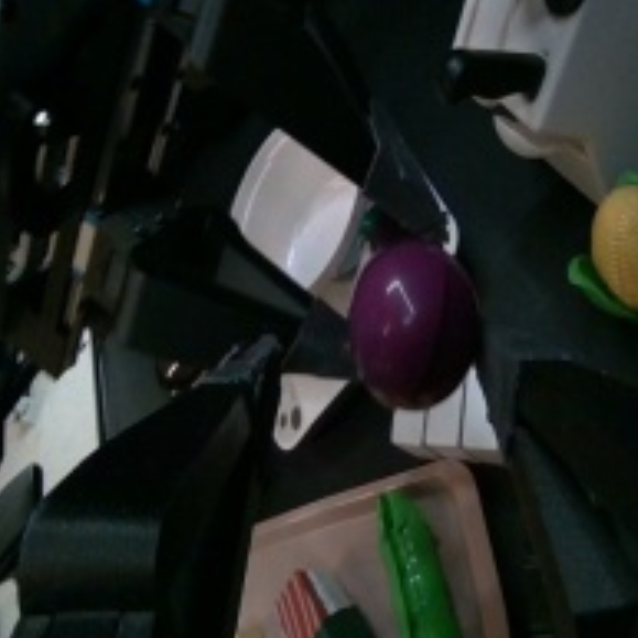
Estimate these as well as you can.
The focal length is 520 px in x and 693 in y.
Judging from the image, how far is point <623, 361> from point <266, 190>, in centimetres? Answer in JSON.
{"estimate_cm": 30.0}
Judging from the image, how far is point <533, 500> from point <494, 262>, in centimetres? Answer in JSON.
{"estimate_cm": 23.7}
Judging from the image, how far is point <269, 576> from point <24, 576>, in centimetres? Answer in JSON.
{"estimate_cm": 33.6}
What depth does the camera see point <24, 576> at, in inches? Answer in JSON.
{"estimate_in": 2.9}
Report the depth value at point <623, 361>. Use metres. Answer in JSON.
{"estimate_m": 0.265}
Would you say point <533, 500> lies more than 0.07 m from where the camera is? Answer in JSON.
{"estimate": true}
